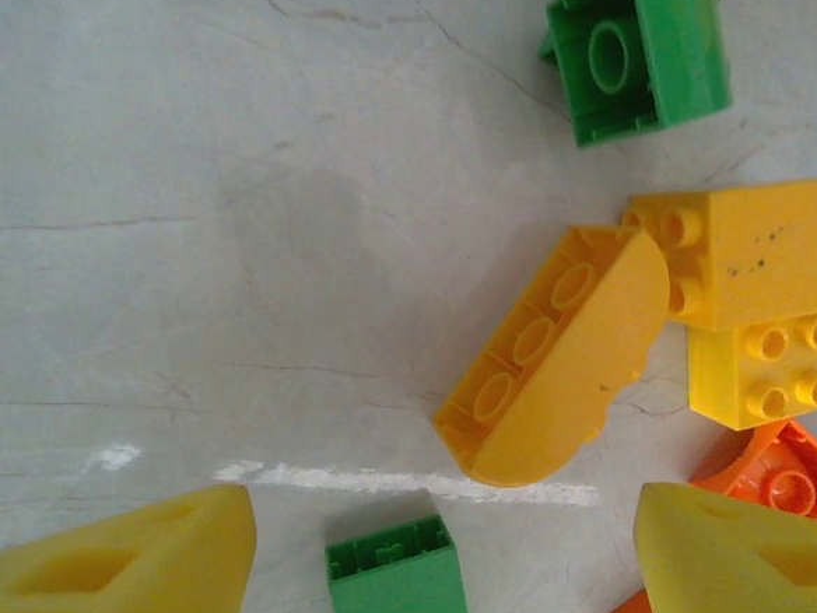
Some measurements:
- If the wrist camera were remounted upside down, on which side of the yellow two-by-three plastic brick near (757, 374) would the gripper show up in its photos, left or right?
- Right
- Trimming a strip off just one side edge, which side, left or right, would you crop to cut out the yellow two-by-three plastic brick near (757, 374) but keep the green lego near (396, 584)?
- Right
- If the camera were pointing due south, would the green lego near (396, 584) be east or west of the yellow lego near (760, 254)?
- East
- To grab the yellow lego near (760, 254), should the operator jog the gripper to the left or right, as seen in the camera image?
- Right
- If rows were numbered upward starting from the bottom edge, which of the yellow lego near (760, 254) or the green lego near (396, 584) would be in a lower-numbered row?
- The green lego
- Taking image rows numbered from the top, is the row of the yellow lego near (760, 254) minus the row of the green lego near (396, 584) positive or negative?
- Negative
